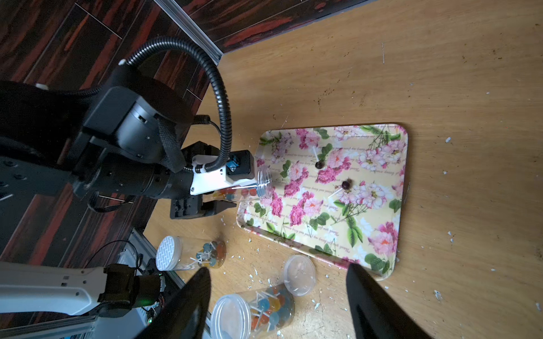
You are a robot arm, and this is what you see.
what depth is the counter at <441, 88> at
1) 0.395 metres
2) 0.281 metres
2)
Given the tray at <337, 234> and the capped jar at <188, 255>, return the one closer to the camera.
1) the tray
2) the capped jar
1)
